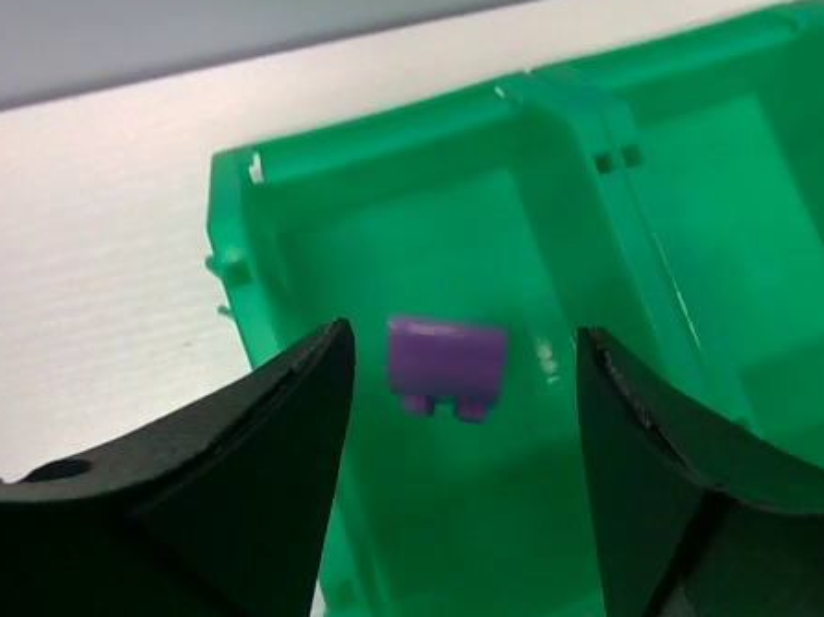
If the robot picked up the purple rounded brick at (438, 359), it would carry it to the green tray at (765, 193) by moving it to the right in the frame.
Sliding the purple rounded brick at (438, 359) over to the green tray at (765, 193) would move it in the image in this vertical direction: up.
